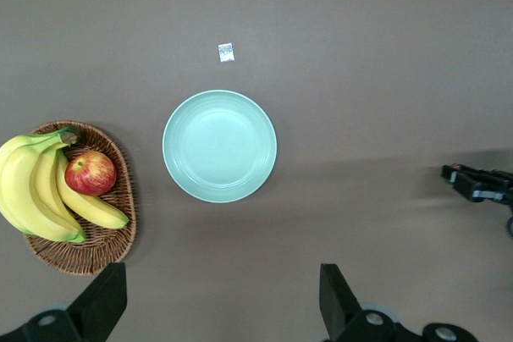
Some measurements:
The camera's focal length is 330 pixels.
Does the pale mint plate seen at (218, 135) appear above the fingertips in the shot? yes
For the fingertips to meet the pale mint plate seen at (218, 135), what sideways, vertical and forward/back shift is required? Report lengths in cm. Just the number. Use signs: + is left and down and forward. [+3.7, -4.6, +42.9]
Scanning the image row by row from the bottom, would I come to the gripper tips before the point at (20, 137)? yes
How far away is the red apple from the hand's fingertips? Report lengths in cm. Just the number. 43.6
